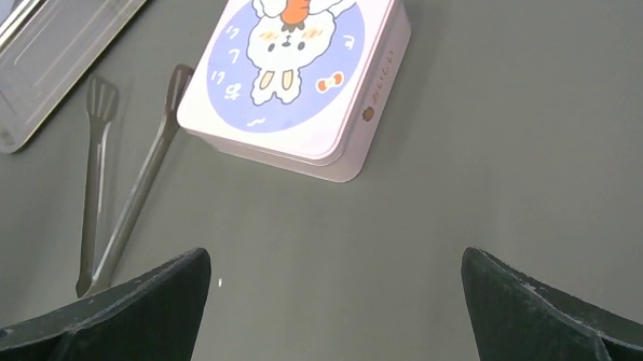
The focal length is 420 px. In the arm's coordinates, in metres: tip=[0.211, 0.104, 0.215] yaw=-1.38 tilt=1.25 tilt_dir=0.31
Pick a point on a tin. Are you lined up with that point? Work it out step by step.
Tin: pixel (291, 66)
Going straight down, the gripper lands at: (427, 311)
Offset right in the picture ≈ -0.092 m
Offset up in the picture ≈ 0.203 m
Picture right, in the arm's axes = (cos(yaw), sin(yaw)) = (cos(-1.38), sin(-1.38)) = (0.190, -0.982)
Picture up, in the arm's axes = (-sin(yaw), cos(yaw)) = (0.982, 0.190)
Move = offset right × picture right + offset up × picture up = -0.092 × (0.190, -0.982) + 0.203 × (0.982, 0.190) = (0.182, 0.129) m
New position = tip + move = (0.211, 0.104) + (0.182, 0.129) = (0.393, 0.233) m
Distance to move = √(0.182² + 0.129²) = 0.223 m
Lined up (within 0.02 m)? 0.223 ≥ 0.02, so no
